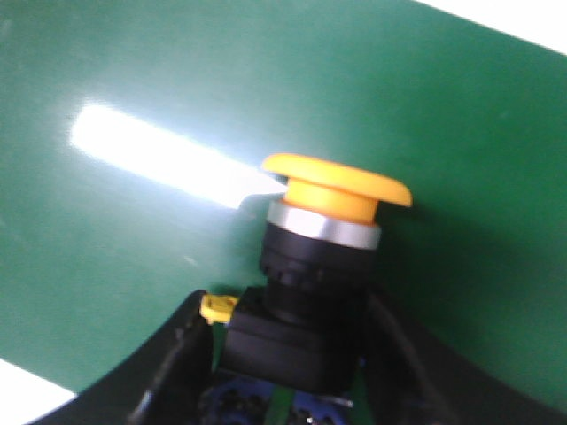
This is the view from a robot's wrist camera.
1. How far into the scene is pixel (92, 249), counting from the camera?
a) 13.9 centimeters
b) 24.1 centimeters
a) 13.9 centimeters
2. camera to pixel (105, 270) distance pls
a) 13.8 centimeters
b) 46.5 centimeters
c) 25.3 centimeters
a) 13.8 centimeters
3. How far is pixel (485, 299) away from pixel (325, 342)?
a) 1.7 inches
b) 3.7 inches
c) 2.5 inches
c) 2.5 inches
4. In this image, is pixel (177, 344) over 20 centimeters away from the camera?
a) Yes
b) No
b) No
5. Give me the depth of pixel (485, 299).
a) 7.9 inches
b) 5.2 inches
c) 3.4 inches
b) 5.2 inches
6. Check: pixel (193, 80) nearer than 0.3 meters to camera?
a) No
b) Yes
b) Yes
